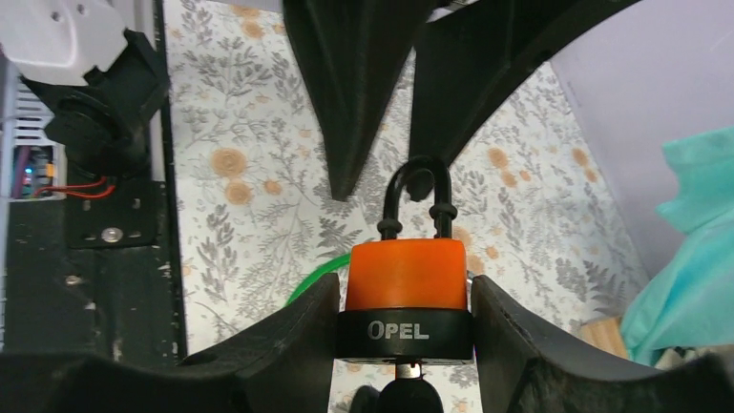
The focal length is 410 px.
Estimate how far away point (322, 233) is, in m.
0.49
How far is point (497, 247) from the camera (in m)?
0.59
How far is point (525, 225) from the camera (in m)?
0.63
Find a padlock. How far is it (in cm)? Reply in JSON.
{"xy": [406, 319], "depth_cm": 13.2}
